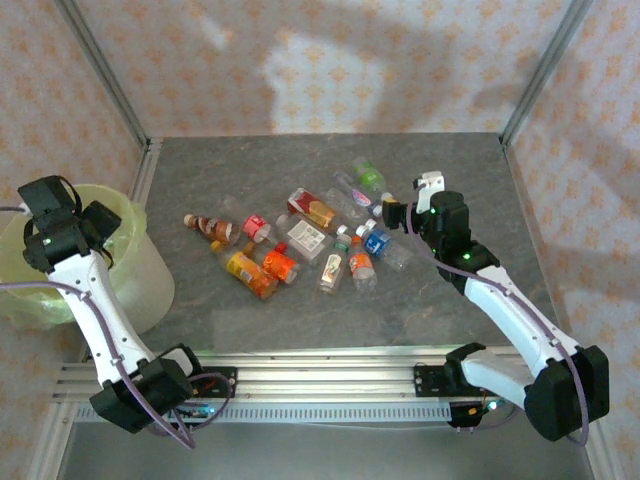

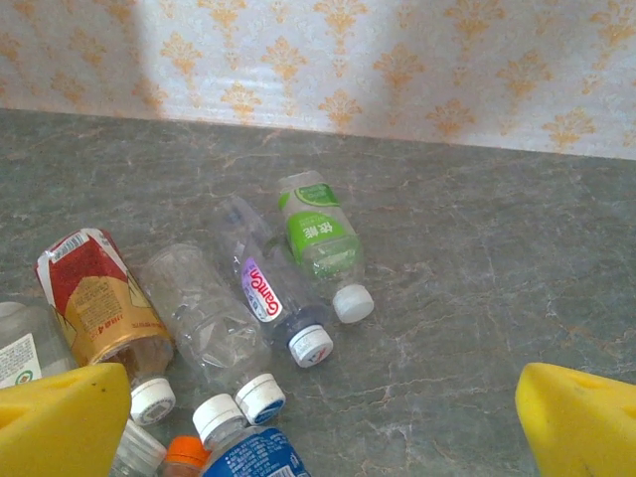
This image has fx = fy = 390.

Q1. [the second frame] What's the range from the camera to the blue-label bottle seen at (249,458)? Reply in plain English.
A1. 0.227 metres from the camera.

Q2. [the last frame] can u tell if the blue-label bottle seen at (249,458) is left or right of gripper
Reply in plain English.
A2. That's left.

